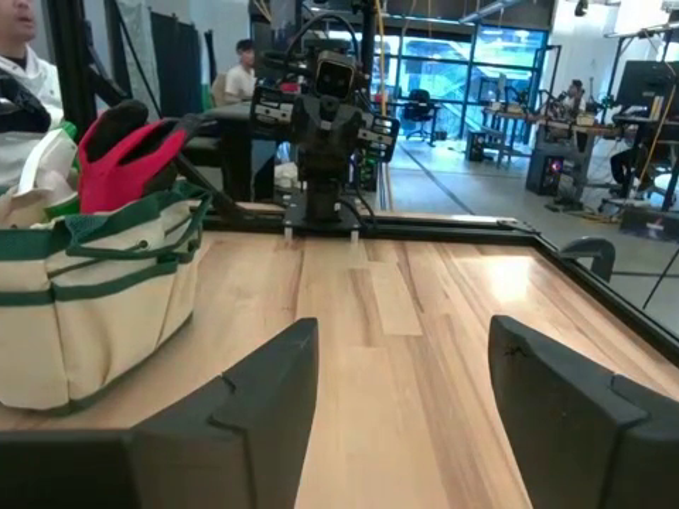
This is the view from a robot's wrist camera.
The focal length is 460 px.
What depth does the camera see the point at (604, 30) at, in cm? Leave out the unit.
474.1
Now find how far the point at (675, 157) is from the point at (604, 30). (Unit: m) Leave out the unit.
1.600
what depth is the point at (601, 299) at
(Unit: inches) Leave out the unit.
22.6
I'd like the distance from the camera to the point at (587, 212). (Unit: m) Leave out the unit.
4.385
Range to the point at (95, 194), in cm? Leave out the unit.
34.8
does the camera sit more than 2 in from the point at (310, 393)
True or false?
true
